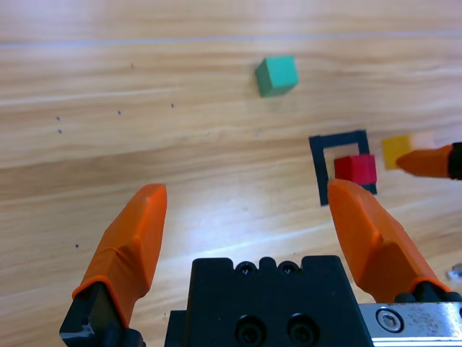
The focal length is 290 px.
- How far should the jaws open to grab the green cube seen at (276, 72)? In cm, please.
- approximately 5 cm
